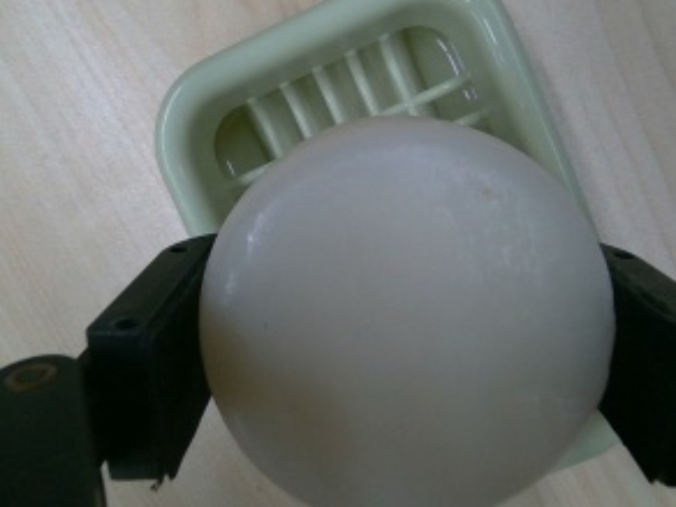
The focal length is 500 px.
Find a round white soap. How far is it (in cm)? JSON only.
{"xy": [408, 318], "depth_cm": 7.2}
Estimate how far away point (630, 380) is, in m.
0.078
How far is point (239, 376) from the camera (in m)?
0.076
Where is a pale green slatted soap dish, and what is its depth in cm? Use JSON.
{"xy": [406, 49], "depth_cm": 11.9}
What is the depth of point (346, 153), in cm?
7.1
